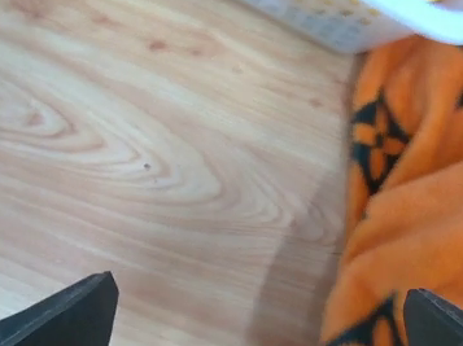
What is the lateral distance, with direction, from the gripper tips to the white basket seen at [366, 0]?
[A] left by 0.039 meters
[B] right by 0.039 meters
[B]
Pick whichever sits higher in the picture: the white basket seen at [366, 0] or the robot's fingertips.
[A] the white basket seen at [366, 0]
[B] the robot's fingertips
[A]
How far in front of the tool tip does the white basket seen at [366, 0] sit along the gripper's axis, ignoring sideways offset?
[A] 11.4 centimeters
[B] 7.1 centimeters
[A]
